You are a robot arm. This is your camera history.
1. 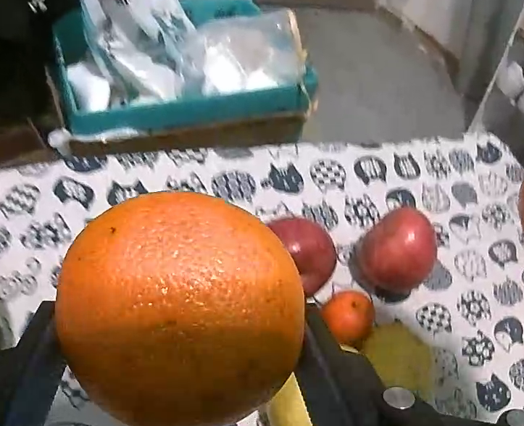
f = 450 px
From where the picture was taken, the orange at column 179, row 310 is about 9 cm away.
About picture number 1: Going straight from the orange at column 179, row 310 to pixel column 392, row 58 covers 167 cm.
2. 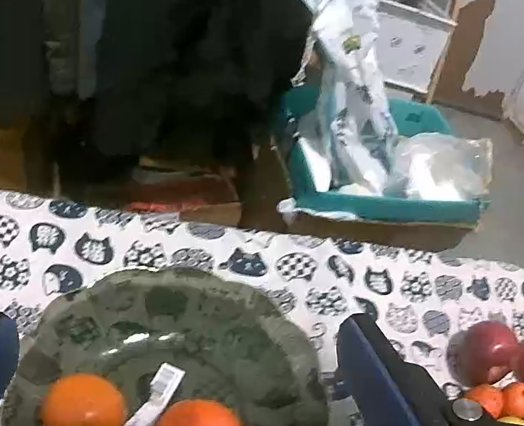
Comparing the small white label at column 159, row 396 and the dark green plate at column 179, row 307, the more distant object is the dark green plate.
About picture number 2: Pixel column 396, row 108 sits 83 cm from the camera.
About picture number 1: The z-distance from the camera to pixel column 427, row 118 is 132 cm.
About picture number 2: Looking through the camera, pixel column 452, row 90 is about 180 cm away.
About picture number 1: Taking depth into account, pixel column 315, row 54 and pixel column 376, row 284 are 123 cm apart.
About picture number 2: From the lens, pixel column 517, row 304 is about 51 cm away.
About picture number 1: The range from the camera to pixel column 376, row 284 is 38 cm.
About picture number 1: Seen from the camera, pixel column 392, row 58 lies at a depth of 156 cm.
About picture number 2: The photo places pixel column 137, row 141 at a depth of 60 cm.
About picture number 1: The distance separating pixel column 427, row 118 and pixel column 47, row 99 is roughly 110 cm.
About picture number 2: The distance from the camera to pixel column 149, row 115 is 59 cm.
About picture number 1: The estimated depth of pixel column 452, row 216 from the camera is 47 cm.
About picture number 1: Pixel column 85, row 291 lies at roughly 9 cm from the camera.
